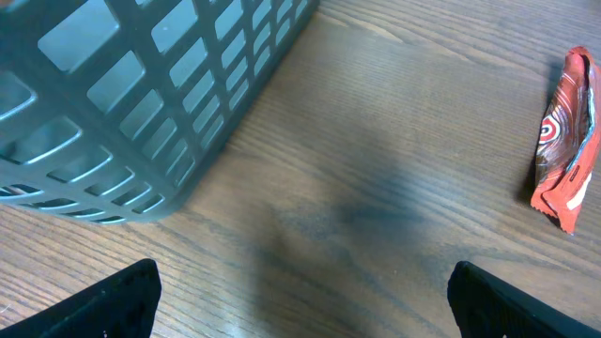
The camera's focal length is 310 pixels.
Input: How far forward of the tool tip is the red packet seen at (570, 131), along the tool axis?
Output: 15.9 centimeters
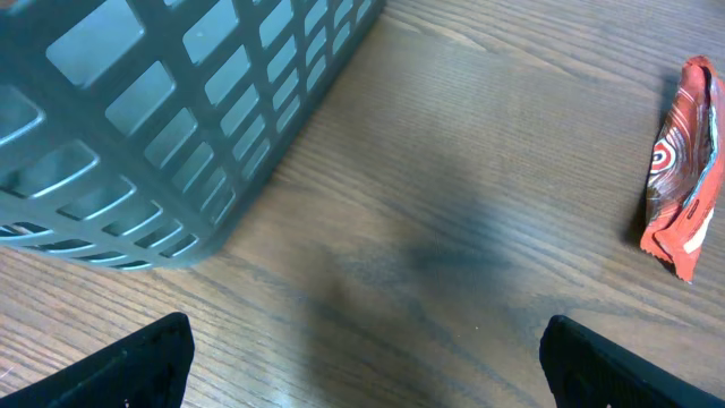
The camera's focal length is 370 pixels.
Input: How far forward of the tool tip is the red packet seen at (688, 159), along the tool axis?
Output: 15.9 centimeters
